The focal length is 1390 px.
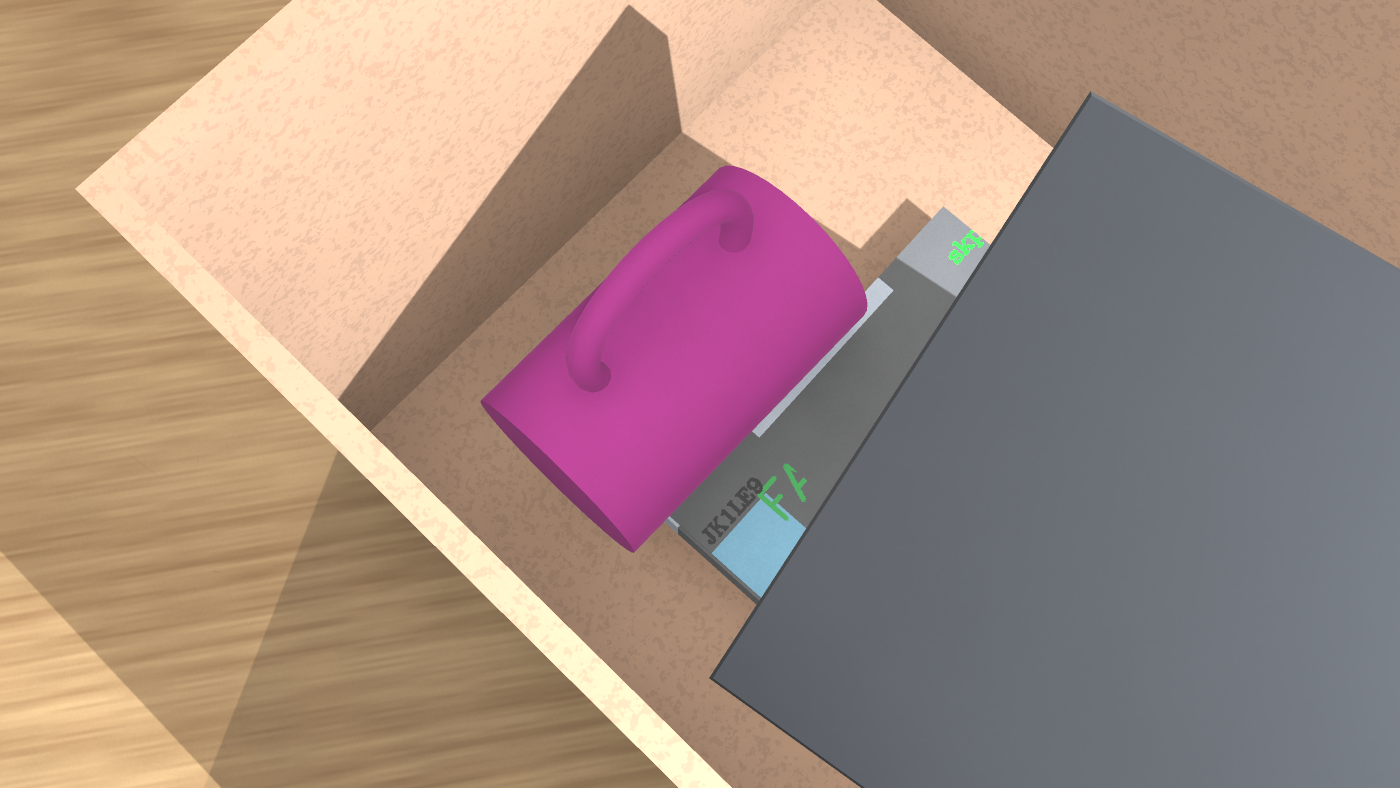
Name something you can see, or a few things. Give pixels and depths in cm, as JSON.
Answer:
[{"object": "mug", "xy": [679, 353], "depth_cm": 41.9}]

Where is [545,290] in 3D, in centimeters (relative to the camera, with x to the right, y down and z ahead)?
(-5.5, -3.7, 49.5)

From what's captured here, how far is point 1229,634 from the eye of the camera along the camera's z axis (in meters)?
0.275

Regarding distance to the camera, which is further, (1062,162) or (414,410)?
(414,410)

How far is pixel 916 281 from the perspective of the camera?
0.481 metres

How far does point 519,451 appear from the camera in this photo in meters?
0.480

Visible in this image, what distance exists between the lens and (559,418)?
0.413 m

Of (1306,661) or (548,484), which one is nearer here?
(1306,661)

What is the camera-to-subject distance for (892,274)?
1.580 ft

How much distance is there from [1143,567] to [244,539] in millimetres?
313

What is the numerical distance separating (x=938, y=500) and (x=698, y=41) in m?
0.223

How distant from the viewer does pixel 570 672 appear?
249 millimetres

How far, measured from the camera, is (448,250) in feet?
1.377

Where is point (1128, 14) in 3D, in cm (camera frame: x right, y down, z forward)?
(13.0, -11.5, 42.0)

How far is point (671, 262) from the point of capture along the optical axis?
1.409ft

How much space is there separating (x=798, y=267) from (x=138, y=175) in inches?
8.27

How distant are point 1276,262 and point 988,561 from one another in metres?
0.082

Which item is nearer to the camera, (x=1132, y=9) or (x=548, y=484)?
(x=1132, y=9)
